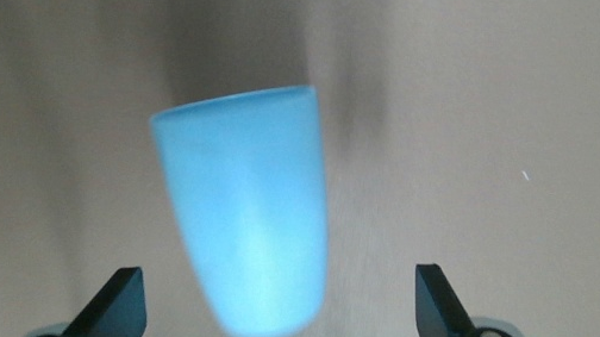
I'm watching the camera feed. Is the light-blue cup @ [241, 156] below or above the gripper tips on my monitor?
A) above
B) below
A)

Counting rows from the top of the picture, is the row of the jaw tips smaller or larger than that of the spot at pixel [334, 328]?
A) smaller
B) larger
A)

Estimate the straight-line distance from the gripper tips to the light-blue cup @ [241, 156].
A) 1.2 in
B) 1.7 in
B)

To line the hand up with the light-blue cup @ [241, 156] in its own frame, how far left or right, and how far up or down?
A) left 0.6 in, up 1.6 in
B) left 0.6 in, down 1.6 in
A)

